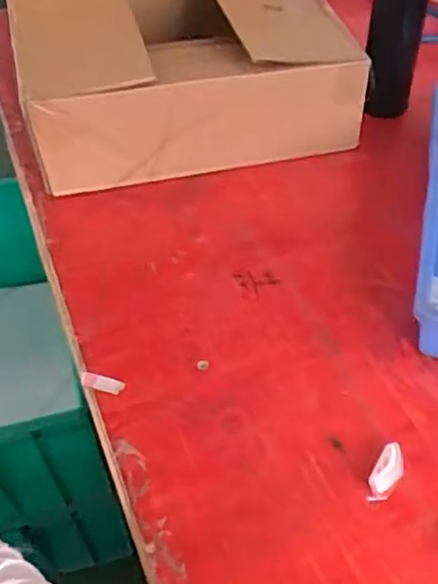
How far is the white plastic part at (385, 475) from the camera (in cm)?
49.1
